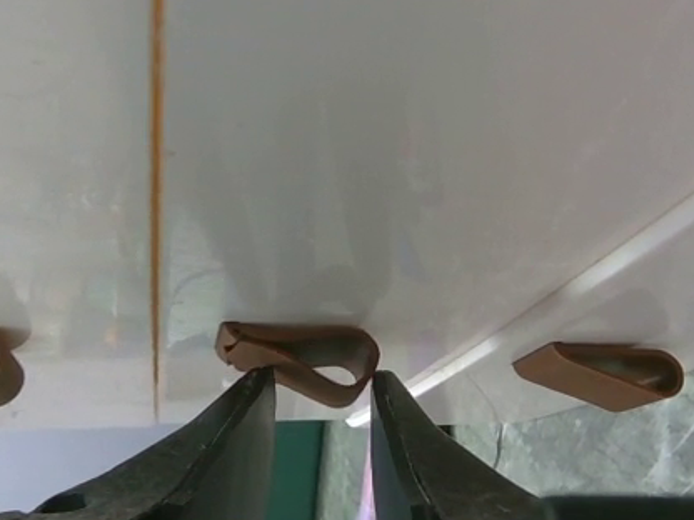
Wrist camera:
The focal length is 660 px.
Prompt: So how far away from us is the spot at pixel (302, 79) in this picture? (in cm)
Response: About 7.0 cm from the camera.

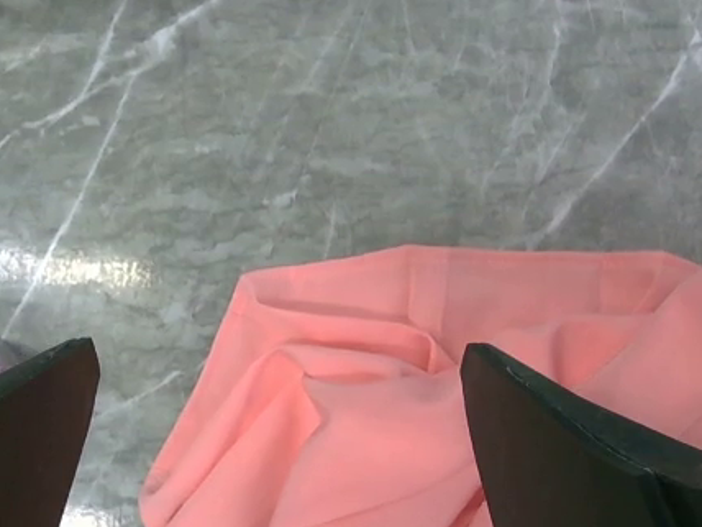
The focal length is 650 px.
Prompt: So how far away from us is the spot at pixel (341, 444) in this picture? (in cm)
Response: About 26.0 cm from the camera.

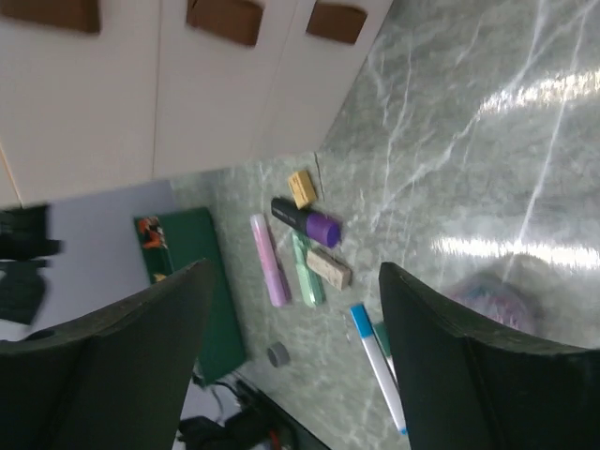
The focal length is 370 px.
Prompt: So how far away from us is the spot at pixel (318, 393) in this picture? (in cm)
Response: About 46.6 cm from the camera.

